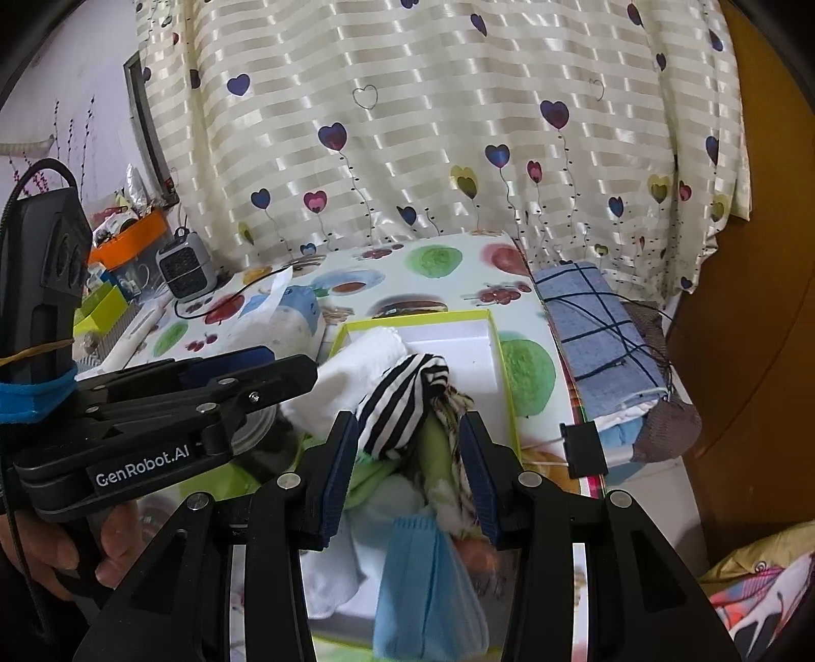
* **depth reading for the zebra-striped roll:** 7.1 in
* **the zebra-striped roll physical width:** 1.4 in
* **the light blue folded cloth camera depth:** 4.6 in
